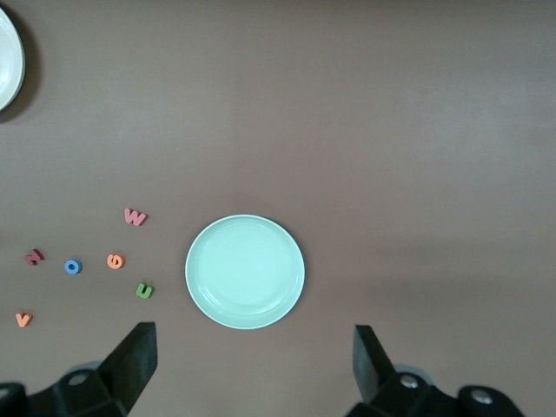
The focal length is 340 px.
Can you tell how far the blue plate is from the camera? around 0.577 metres
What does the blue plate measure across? around 0.198 metres
